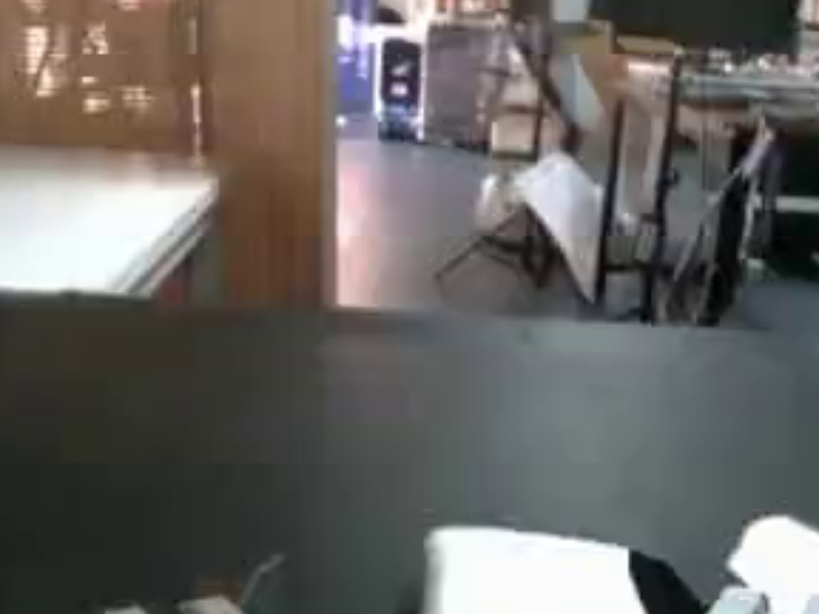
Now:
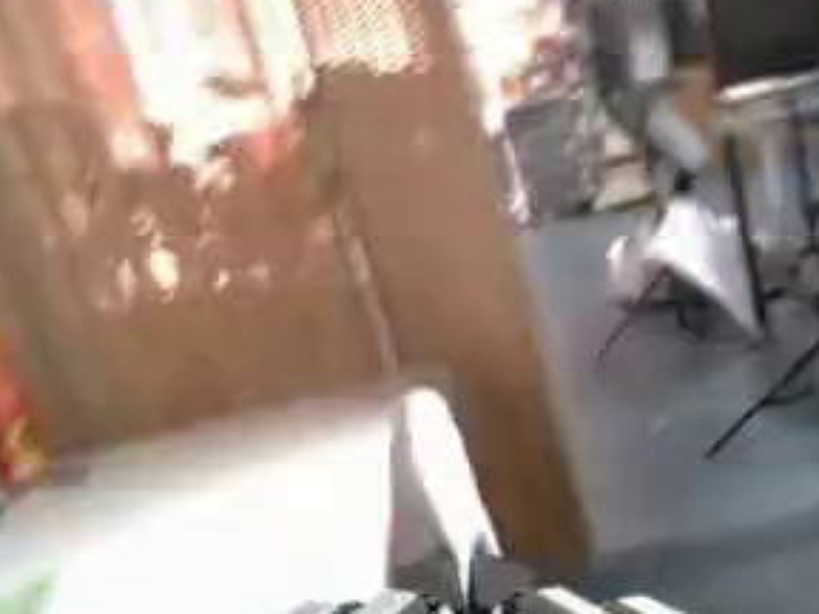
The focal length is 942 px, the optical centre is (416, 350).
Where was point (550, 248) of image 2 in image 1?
[431, 170]
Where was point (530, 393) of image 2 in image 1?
[309, 203]
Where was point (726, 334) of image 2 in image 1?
[562, 288]
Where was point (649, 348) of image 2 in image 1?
[489, 279]
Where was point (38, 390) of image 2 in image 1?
out of view
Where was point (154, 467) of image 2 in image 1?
out of view
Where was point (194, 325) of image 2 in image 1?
out of view
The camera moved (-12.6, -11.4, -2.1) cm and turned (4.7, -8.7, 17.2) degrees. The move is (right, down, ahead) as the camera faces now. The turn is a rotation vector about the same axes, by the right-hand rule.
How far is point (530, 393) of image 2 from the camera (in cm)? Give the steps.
In image 1: (309, 203)
Lens distortion: small
With the camera's turn undone = (309, 203) rotated by (-4.7, 8.7, -17.2) degrees = (424, 298)
Shift in x = 424 - 530 = -106 px
Pixels from centre = 424 - 416 = 8 px
Depth = (focal length · move right - pixels from centre · move ahead) / shift = (942 · (-12.6) - 8 · (-2.1)) / (-106) = (-11869.2 - (-16.8)) / (-106) = -11852.4 / (-106) = 111.8 cm
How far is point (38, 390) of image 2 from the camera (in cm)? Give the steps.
In image 1: out of view, so can't triangulate
Depth ≈ 140.1 cm
